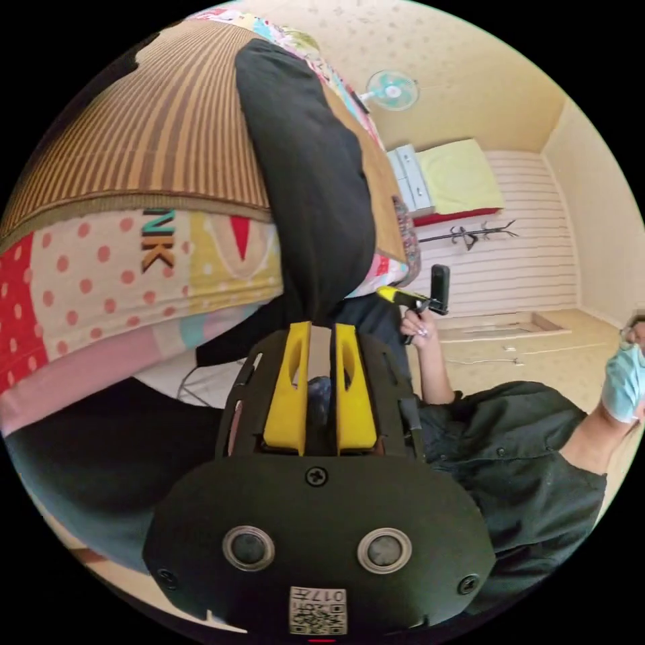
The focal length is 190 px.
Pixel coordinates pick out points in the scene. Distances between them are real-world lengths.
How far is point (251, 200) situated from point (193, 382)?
0.812 meters

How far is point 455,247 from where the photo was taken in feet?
7.409

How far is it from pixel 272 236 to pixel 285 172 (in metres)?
0.083

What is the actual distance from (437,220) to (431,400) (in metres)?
2.812

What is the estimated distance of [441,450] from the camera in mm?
298

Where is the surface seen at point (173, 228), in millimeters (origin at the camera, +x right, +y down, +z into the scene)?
(-122, -82, 109)

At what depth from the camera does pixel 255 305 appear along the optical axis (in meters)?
0.241

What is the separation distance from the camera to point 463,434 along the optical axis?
1.009 feet

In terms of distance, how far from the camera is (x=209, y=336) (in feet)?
0.691

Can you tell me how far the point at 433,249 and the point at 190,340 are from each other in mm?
3143

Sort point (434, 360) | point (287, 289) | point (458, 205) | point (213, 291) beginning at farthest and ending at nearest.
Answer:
1. point (458, 205)
2. point (434, 360)
3. point (287, 289)
4. point (213, 291)

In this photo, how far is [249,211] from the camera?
0.167 meters

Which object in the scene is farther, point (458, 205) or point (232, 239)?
point (458, 205)

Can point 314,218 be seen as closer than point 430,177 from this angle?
Yes

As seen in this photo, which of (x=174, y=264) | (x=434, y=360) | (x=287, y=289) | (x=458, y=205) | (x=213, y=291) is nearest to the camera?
(x=174, y=264)

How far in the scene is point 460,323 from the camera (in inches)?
101.12

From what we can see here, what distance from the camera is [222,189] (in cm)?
13.6

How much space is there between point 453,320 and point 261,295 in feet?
10.624

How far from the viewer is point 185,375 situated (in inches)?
26.30

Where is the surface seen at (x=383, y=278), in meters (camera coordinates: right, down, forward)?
(0.218, -0.191, 0.669)

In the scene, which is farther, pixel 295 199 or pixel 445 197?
pixel 445 197

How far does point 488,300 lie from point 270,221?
333.5cm

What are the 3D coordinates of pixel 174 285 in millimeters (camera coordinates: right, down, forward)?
(-129, -38, 129)
